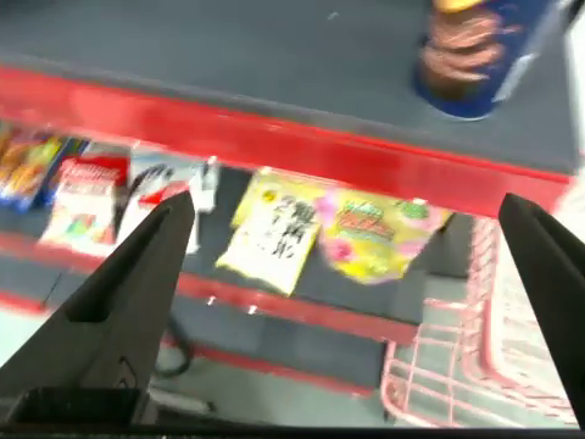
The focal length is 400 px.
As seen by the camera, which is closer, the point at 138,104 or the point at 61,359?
the point at 61,359

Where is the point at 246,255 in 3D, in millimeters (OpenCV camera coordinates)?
(-73, 58, 647)

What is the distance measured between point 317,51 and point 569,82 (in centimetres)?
17.7

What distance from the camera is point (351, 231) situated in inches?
22.19

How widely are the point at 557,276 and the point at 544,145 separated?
184mm

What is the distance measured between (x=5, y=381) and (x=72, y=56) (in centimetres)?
28.2

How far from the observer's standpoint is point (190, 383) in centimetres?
109.1

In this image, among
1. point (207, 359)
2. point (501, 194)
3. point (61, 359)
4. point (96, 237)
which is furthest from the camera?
point (207, 359)

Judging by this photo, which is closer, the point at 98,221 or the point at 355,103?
the point at 355,103

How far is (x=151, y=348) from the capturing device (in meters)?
0.10

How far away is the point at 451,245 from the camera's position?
119.0cm

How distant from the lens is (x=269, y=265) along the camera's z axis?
25.21 inches

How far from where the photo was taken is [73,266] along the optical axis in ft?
2.38

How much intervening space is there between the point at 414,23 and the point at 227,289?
0.48 meters

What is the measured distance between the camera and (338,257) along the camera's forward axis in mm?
615

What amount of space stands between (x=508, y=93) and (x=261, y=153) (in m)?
0.17

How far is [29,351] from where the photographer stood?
0.07 m

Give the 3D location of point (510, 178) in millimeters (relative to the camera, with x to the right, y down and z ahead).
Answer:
(138, -26, 246)

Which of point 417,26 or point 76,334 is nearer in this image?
point 76,334

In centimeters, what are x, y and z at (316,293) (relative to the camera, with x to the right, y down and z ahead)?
(3.8, 11.8, 63.9)

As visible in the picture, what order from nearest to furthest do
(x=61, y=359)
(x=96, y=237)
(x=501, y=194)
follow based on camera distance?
(x=61, y=359), (x=501, y=194), (x=96, y=237)

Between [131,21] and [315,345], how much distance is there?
2.780 feet

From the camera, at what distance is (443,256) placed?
1.18 m
